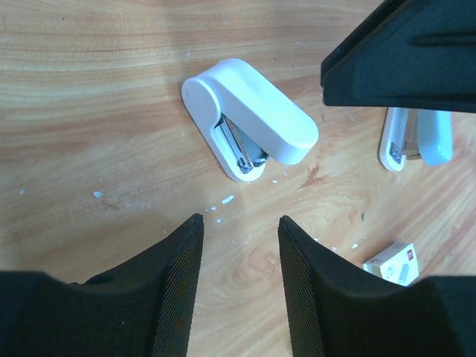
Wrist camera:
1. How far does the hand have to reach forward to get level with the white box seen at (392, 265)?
0.032 m
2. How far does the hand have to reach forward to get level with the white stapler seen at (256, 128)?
0.032 m
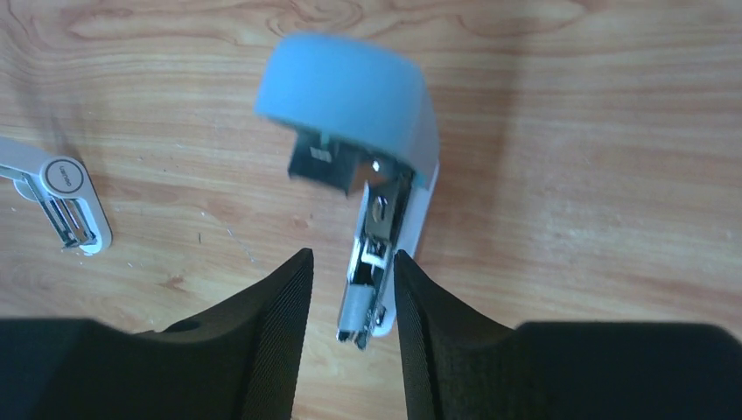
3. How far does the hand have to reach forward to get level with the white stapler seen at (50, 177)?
0.073 m
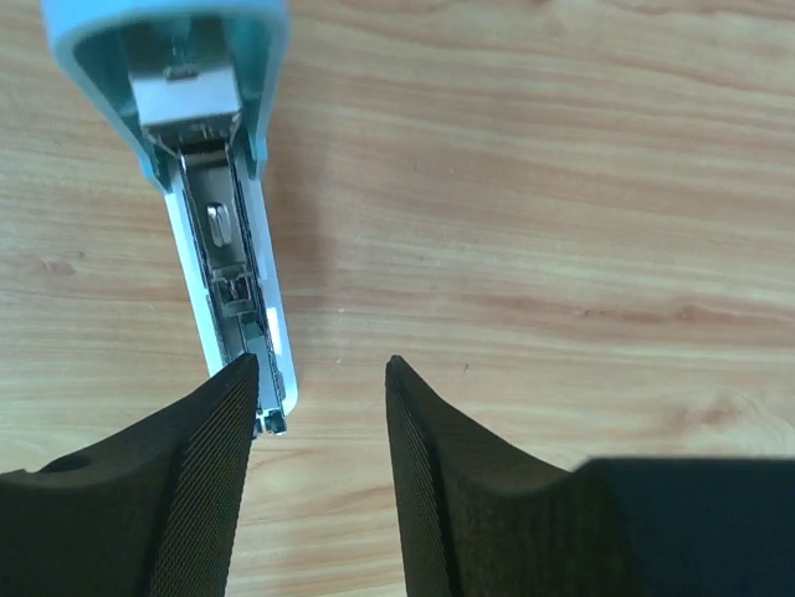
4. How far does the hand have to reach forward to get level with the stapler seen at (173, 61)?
0.007 m
